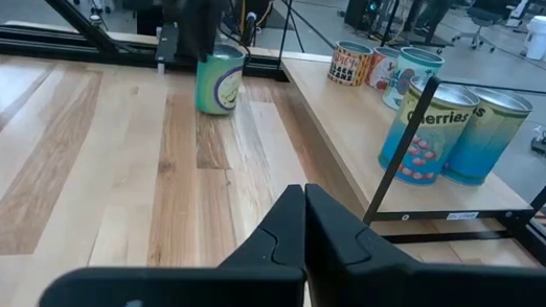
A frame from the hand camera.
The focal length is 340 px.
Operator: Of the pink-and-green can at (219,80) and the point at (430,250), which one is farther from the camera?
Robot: pink-and-green can at (219,80)
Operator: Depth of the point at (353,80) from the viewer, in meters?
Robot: 0.582
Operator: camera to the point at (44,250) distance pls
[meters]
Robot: 0.275
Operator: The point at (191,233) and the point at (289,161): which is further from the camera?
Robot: point at (289,161)
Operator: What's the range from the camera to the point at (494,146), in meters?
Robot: 0.361
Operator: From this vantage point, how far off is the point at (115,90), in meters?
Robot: 0.519
